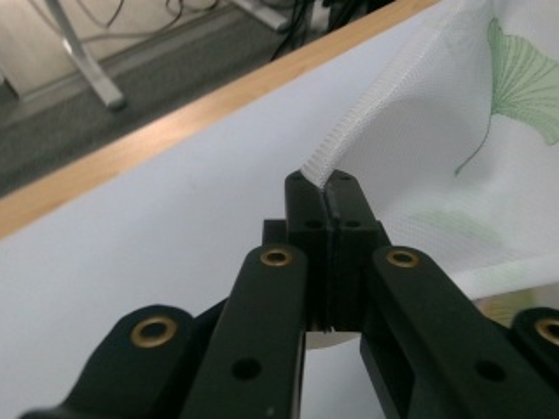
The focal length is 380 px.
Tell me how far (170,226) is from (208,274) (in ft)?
0.184

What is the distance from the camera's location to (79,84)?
62.79 inches

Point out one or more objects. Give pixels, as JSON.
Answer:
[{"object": "green ginkgo leaf", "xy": [528, 86]}]

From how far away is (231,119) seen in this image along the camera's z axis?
0.375 metres

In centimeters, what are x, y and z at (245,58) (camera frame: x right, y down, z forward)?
(-14.4, -64.7, 162.7)

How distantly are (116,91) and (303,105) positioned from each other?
131.3 cm

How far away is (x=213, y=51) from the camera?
1.660 meters

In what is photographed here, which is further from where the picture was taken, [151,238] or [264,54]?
[264,54]

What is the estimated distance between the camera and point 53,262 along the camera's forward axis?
0.292 metres

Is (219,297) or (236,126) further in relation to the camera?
(236,126)

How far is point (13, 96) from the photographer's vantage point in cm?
157.1

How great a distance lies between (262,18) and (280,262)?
6.114ft

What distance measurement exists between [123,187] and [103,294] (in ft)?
0.322

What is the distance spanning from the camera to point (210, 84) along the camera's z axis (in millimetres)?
1534

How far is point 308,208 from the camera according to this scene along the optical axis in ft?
0.321

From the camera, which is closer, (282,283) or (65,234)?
(282,283)

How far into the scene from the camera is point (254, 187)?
32.5cm

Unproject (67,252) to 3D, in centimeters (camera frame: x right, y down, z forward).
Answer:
(-16.3, 3.3, 29.6)
